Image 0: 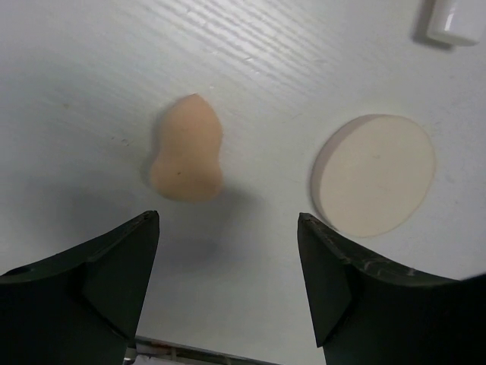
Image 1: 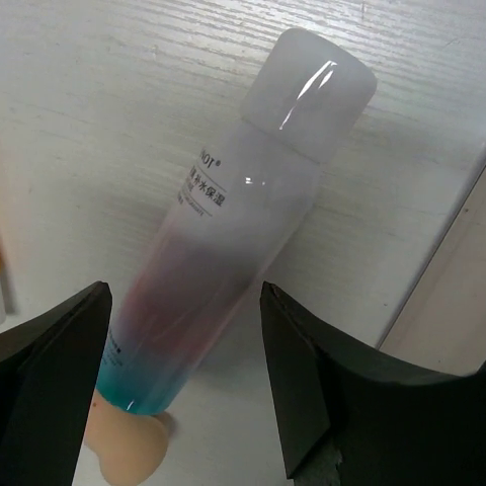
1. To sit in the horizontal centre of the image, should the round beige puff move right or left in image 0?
Left.
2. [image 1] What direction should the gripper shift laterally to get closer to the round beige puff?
Left.
